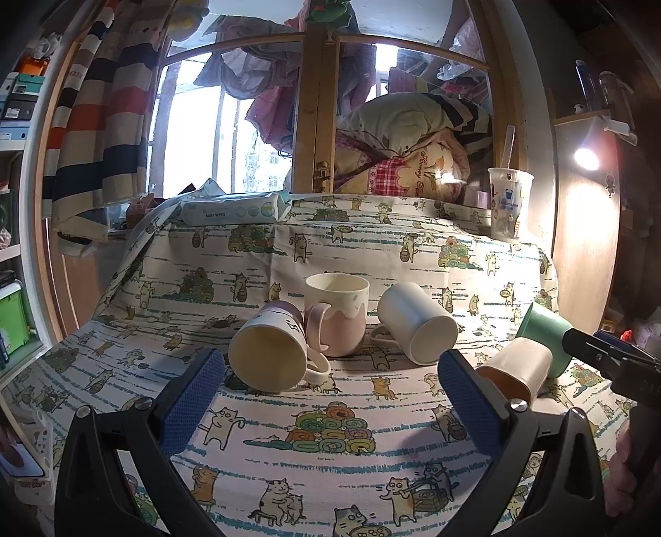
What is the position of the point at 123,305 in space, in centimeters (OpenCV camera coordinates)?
(-41.2, 5.7, 38.1)

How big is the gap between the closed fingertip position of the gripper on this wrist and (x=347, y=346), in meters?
0.184

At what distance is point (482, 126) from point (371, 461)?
2.755ft

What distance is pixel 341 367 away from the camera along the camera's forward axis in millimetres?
293

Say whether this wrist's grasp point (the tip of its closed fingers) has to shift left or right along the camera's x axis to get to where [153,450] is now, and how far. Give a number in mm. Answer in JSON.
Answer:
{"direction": "left", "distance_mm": 45}

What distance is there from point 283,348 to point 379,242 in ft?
0.924

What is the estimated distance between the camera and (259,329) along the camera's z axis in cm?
22.6

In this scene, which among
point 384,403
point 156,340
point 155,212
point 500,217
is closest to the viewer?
point 384,403

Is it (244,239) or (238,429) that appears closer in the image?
(238,429)

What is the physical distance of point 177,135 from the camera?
55.37 inches

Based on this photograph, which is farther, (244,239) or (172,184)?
(172,184)

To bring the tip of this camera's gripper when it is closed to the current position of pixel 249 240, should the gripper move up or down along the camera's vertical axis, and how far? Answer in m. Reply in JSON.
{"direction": "up", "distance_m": 0.100}

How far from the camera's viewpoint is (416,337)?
0.911 ft

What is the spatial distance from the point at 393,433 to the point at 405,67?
2.010 metres

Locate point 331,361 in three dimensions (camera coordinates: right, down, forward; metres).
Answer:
(0.002, 0.106, 0.305)

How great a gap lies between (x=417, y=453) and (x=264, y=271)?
370 mm

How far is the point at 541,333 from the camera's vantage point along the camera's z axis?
227 millimetres

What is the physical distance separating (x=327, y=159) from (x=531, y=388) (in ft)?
1.883

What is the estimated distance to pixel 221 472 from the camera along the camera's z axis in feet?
0.449

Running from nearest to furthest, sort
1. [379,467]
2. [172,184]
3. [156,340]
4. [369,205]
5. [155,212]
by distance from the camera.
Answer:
[379,467], [156,340], [155,212], [369,205], [172,184]

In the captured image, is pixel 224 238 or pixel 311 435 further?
pixel 224 238

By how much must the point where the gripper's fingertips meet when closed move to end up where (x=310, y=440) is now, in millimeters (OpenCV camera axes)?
(-16, 104, 52)

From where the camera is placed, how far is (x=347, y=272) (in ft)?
1.468

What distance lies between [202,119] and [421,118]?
167.6cm

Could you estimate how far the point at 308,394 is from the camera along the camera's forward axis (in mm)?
242

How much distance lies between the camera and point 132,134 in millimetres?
341

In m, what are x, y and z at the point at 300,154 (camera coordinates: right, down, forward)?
(-0.069, -0.288, 0.549)
